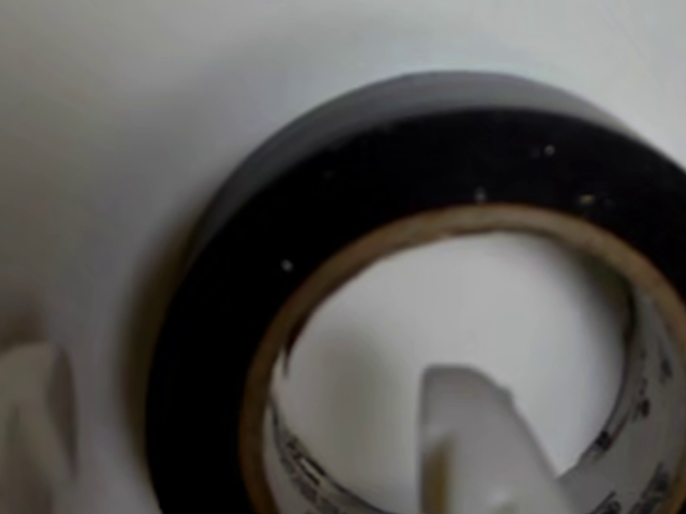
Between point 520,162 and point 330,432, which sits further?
point 330,432

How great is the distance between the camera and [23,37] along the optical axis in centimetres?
9.8

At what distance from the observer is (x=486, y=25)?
0.100m

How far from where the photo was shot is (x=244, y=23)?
0.099 meters

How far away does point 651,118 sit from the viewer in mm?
103

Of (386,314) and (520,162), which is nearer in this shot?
(520,162)

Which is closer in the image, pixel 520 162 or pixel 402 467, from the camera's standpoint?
pixel 520 162

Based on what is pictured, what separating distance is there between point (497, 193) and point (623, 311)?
0.061 metres

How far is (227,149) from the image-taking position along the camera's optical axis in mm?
102

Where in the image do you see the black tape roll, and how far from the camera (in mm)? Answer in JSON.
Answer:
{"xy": [372, 197], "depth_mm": 81}

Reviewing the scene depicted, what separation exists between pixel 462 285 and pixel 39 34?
0.113 m

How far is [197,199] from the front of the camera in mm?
104

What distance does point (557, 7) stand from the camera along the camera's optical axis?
3.93 inches

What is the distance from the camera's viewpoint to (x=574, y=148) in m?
0.081

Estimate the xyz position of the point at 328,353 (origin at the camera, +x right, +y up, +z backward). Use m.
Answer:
(-0.004, -0.026, -0.112)

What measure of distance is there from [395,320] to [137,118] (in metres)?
0.078

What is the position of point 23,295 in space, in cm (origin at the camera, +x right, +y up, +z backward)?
(-7.9, -1.0, -10.7)

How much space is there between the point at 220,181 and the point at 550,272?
85 mm
